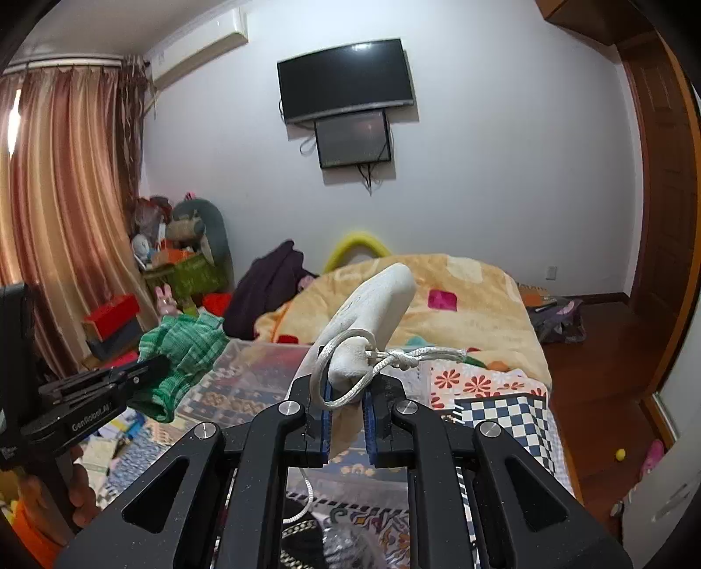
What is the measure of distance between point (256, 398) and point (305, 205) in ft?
4.60

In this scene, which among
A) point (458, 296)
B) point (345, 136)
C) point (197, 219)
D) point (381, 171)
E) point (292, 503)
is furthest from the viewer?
point (197, 219)

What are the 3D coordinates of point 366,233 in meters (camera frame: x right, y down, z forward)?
(0.140, -0.339, 1.572)

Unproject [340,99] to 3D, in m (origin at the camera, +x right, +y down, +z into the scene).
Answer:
(-0.016, -1.030, 1.193)

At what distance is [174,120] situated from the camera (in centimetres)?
144.6

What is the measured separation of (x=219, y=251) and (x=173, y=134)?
1.05 meters

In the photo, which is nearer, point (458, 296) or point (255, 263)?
point (458, 296)

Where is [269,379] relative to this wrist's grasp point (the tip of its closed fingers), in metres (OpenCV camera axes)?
(-0.104, 0.087, 0.226)

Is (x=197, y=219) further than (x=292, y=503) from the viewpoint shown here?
Yes

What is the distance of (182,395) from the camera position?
18.3 centimetres

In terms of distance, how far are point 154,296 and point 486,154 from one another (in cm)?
224.4

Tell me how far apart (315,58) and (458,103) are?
2.749 ft

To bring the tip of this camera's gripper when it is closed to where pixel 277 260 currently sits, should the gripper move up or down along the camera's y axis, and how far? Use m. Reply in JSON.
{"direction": "up", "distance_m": 0.152}

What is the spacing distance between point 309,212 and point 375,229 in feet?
1.34

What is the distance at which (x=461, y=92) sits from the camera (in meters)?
1.09

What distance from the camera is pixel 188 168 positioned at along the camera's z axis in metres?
1.60

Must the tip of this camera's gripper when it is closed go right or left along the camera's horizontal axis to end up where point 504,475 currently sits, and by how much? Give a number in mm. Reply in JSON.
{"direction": "right", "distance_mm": 37}

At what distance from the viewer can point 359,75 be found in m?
1.11

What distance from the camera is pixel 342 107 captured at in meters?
1.21

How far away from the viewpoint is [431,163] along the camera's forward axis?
131.8 cm

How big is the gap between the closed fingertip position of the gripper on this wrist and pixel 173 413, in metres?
0.15

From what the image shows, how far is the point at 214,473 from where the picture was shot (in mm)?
52

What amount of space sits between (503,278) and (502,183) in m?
0.87

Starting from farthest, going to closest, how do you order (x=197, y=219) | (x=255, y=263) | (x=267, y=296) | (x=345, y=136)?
1. (x=197, y=219)
2. (x=345, y=136)
3. (x=255, y=263)
4. (x=267, y=296)

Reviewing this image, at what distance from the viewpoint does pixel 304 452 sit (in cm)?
6.3

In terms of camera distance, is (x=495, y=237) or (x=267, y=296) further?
(x=495, y=237)

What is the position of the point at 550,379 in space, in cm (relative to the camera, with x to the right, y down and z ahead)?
(43.1, 18.5, 41.9)
